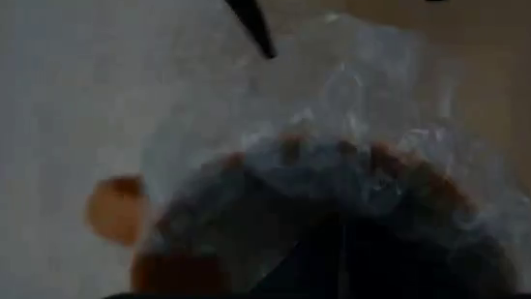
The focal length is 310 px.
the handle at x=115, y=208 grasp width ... 0.032 metres
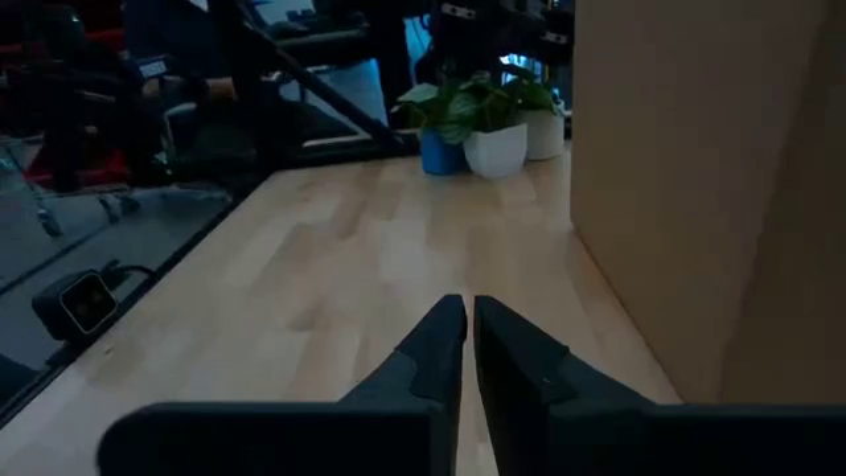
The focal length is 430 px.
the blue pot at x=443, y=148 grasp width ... 0.063 metres
